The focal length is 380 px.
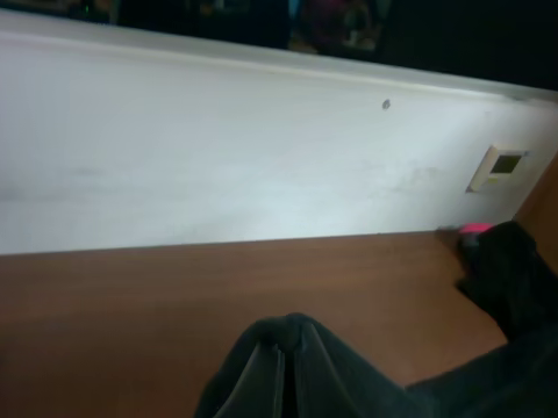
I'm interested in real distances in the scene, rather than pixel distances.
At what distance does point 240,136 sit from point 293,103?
4.34 inches

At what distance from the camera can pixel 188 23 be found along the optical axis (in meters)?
0.605

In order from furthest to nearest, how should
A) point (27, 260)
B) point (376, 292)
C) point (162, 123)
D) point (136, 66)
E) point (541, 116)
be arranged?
1. point (541, 116)
2. point (376, 292)
3. point (27, 260)
4. point (162, 123)
5. point (136, 66)

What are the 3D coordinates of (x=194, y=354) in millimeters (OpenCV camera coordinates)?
(-129, 224, 583)

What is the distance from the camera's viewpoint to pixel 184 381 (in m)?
0.544

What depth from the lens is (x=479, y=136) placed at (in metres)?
0.855

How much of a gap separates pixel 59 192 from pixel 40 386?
0.295 m

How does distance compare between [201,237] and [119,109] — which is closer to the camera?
[119,109]

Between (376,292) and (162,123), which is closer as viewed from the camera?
(162,123)

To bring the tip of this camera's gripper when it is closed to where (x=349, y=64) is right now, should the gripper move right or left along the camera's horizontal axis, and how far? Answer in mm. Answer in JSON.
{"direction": "right", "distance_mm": 129}

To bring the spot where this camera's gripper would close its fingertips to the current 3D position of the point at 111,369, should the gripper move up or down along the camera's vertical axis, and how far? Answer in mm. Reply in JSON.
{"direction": "down", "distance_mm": 194}

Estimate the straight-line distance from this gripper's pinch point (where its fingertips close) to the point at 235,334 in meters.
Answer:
0.562

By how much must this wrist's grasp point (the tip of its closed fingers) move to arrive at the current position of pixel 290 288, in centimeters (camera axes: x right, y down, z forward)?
(1.9, 12.1, 63.9)

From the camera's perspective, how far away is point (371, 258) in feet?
2.836

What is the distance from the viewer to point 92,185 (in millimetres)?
643

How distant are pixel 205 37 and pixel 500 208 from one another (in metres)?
0.911

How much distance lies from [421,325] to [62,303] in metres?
0.636

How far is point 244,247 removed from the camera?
80.5cm

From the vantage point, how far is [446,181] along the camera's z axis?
0.911 m

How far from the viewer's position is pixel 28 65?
518 mm

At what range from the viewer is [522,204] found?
1075 mm

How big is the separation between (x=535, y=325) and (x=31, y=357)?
34.52 inches

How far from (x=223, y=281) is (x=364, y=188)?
14.54 inches

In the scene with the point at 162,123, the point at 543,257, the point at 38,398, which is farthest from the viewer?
the point at 543,257

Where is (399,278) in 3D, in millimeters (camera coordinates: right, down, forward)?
(267, 153, 826)

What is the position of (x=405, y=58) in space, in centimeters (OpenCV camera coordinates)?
(25.6, -30.5, 75.3)

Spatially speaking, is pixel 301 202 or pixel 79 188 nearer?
pixel 79 188
